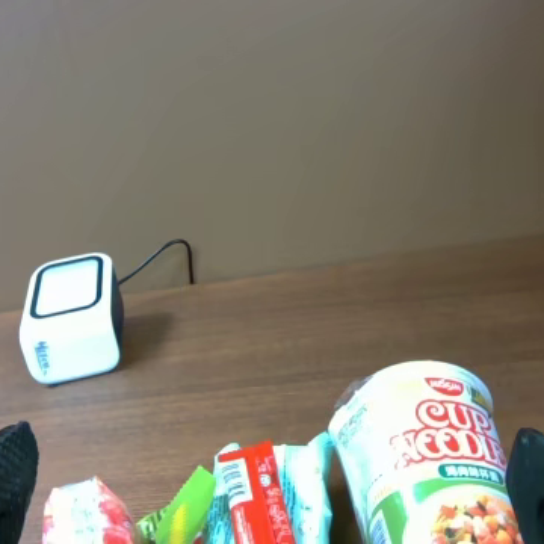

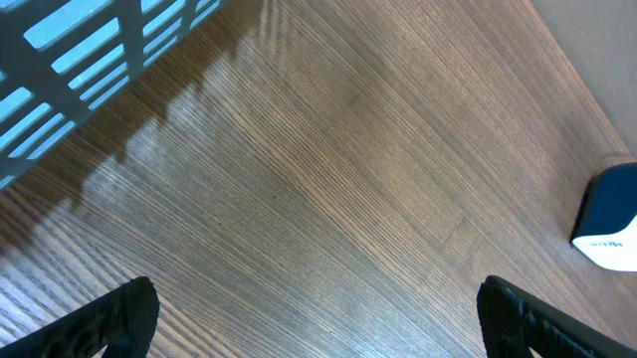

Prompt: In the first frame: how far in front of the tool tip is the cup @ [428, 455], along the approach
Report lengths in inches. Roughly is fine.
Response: 4

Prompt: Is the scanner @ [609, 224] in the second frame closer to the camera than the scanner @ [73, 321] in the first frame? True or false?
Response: True.

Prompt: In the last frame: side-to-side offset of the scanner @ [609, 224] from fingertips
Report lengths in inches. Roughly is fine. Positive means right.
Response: 13

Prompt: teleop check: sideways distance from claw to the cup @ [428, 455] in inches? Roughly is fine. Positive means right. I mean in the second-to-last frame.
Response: 3

